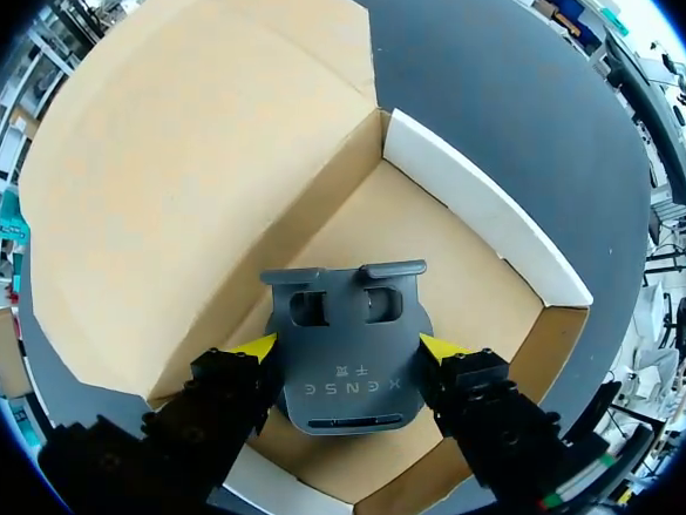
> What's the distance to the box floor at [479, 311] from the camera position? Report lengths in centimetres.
The camera is 11.6 cm from the box floor at [479, 311].
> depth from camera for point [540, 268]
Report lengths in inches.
That's 3.6 in.
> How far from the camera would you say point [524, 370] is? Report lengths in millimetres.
Looks like 98 mm.
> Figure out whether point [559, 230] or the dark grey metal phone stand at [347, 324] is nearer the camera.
It's the dark grey metal phone stand at [347, 324].
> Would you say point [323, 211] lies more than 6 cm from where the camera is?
yes
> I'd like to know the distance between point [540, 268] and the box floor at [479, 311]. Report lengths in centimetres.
My estimate is 4.0 cm.
